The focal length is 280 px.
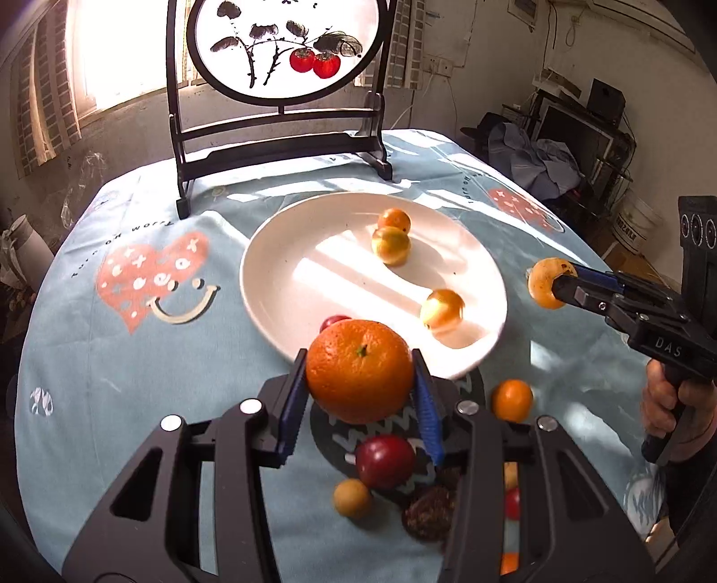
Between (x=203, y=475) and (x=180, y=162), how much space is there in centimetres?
40.2

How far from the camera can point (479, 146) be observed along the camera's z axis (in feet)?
3.57

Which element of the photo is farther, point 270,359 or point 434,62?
point 434,62

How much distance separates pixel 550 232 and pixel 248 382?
1.616 feet

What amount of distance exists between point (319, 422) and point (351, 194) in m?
0.27

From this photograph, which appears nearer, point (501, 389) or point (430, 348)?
point (501, 389)

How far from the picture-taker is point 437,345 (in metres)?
0.23

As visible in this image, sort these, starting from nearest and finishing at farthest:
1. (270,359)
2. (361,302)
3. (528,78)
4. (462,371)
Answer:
(462,371) < (270,359) < (361,302) < (528,78)

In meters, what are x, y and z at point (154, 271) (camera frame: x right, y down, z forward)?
(-0.230, -0.014, 0.249)

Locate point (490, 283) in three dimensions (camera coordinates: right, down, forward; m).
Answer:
(0.136, -0.001, 0.262)

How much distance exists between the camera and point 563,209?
0.82 m

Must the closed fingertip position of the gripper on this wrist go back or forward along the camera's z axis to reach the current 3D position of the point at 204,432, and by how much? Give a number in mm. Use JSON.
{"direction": "back", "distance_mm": 63}

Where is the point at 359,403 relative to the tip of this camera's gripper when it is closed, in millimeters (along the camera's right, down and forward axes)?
(1, 9, -36)

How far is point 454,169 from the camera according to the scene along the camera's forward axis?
1.632ft

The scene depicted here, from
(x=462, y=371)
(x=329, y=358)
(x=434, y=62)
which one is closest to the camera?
(x=329, y=358)

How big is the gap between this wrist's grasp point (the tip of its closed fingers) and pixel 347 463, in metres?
0.10

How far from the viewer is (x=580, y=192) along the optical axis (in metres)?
0.80

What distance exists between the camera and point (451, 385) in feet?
0.30

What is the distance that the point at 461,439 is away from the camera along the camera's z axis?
0.07 metres

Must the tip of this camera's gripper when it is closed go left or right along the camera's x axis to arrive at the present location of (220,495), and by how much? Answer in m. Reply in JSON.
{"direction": "left", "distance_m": 0.030}

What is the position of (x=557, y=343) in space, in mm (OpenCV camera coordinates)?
(219, 65, 241)

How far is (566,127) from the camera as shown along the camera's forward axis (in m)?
0.97

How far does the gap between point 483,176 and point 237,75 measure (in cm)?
49.0

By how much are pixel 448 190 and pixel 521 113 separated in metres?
1.19

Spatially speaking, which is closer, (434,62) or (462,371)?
(462,371)

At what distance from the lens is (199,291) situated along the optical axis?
245 millimetres

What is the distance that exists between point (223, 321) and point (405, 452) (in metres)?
0.19
